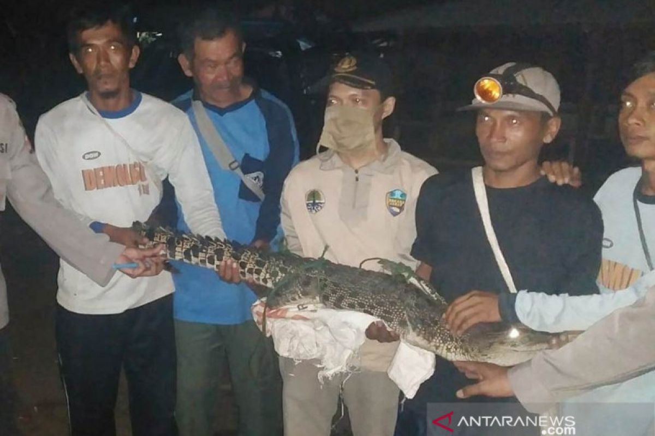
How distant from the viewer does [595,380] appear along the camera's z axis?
6.31 ft

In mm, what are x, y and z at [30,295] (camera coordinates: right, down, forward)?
(-2256, 591, 4887)

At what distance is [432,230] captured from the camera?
7.24 ft

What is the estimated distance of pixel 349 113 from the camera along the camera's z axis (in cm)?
234

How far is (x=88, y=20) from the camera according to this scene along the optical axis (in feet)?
8.09

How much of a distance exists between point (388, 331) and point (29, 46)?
5.32 metres

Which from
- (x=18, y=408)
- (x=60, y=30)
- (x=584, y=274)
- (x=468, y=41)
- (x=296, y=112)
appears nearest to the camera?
(x=584, y=274)

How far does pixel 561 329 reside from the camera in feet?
6.70

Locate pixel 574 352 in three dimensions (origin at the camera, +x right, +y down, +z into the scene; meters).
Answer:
(0.75, 0.41, 1.95)

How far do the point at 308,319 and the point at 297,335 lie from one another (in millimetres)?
73

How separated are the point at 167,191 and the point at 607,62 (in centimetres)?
561

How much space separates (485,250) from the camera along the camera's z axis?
2102 millimetres

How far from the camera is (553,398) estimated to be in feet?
6.55

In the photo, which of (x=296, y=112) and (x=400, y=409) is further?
(x=296, y=112)

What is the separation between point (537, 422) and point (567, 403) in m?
0.12

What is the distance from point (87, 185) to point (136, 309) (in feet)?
1.73

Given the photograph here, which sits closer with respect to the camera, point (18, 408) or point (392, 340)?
point (392, 340)

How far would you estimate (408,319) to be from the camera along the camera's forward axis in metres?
2.22

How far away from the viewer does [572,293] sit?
2.05 meters

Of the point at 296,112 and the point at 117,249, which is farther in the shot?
the point at 296,112

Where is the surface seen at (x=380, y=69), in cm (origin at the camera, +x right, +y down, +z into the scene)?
(19, -54, 235)

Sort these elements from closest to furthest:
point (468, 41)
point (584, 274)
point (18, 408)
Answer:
point (584, 274), point (18, 408), point (468, 41)

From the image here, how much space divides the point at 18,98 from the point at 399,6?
4136mm
